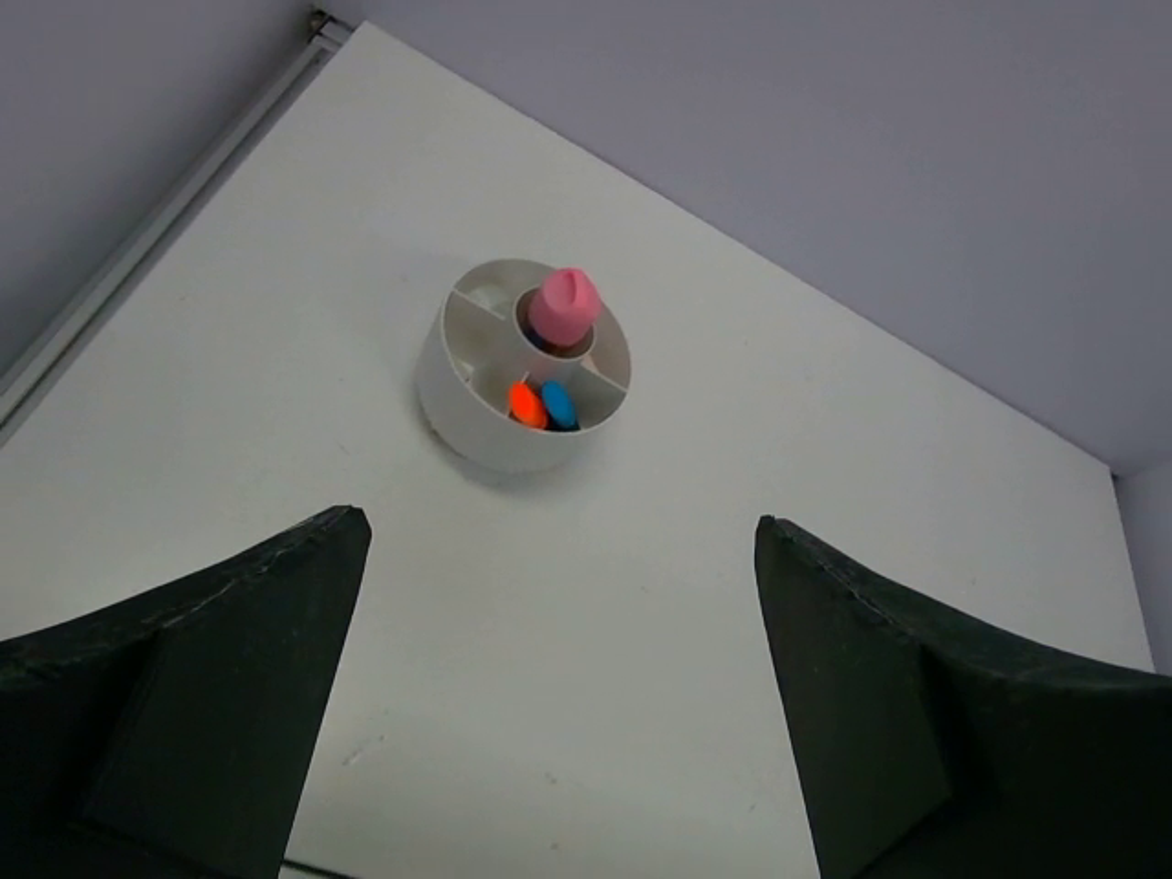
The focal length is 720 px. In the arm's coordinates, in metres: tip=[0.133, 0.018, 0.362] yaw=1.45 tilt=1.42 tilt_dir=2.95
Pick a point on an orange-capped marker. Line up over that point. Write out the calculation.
Orange-capped marker: pixel (526, 407)
Where the gripper would land: (312, 739)
Error right in the image ≈ 0.079 m
Error up in the image ≈ 0.191 m
Image right, in the arm's axes = (cos(yaw), sin(yaw)) = (cos(1.45), sin(1.45)) = (0.121, 0.993)
Image up, in the arm's axes = (-sin(yaw), cos(yaw)) = (-0.993, 0.121)
Move = error right × image right + error up × image up = 0.079 × (0.121, 0.993) + 0.191 × (-0.993, 0.121) = (-0.180, 0.102) m
Target = tip + move = (0.133, 0.018) + (-0.180, 0.102) = (-0.047, 0.120) m
Distance to move = √((-0.180)² + 0.102²) = 0.207 m
Lined up before moving (within 0.02 m)? 0.207 ≥ 0.02, so no
